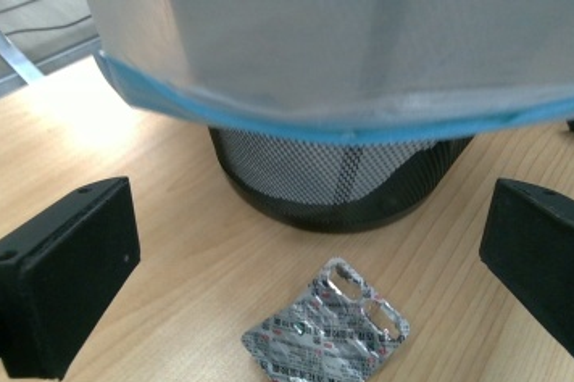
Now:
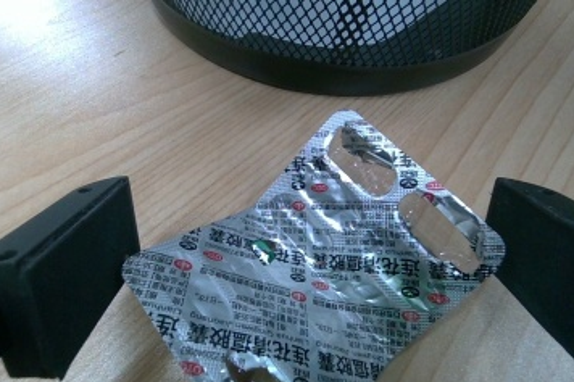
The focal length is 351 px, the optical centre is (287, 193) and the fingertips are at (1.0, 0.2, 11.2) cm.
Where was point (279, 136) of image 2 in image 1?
[303, 260]
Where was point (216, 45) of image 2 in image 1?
[265, 206]
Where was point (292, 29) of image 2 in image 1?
[309, 193]
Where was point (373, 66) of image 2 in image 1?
[355, 215]
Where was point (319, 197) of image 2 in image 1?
[325, 300]
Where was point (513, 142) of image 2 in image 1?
[434, 258]
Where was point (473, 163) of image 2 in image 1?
[410, 273]
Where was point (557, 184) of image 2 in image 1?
[457, 284]
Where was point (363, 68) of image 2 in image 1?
[348, 220]
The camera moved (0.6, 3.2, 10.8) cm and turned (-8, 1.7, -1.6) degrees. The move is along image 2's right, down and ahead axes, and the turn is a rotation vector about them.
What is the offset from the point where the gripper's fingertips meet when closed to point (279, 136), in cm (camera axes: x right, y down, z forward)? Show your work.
Match in image 1: (303, 260)
Lens distortion: small
Without the rotation = (303, 260) rotated by (8, -1.7, 1.6) degrees = (291, 210)
Shift in y = 210 - 136 = 74 px
Pixels from centre = 210 - 193 = 17 px
Depth = (focal length · move down - pixels from centre · move ahead) / shift = (351 · 3.2 - 17 · 10.8) / 74 = (1123.2 - 183.6) / 74 = 939.6 / 74 = 12.7 cm
Right of the camera = (x - centre x) · depth / focal length = (279 - 287) · 12.7 / 351 = -0.3 cm
Down from the camera = (y - centre y) · depth / focal length = (136 - 193) · 12.7 / 351 = -2.1 cm
From the fingertips = (right, down, depth) - fingertips = (-0.3, -2.1, 12.7) - (1.0, 0.2, 11.2) = (-1.3, -2.3, 1.5) cm
Between the fingers? no
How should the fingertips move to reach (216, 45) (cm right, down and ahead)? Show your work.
Match in image 1: (265, 206)
Lens distortion: small
Without the rotation = (265, 206) rotated by (8, -1.7, 1.6) degrees = (255, 156)
Shift in y = 156 - 45 = 111 px
Pixels from centre = 156 - 193 = -37 px
Depth = (focal length · move down - pixels from centre · move ahead) / shift = (351 · 3.2 - (-37) · 10.8) / 111 = (1123.2 - (-399.6)) / 111 = 1522.8 / 111 = 13.7 cm
Right of the camera = (x - centre x) · depth / focal length = (216 - 287) · 13.7 / 351 = -2.8 cm
Down from the camera = (y - centre y) · depth / focal length = (45 - 193) · 13.7 / 351 = -5.8 cm
From the fingertips = (right, down, depth) - fingertips = (-2.8, -5.8, 13.7) - (1.0, 0.2, 11.2) = (-3.8, -6.0, 2.5) cm
Between the fingers? no
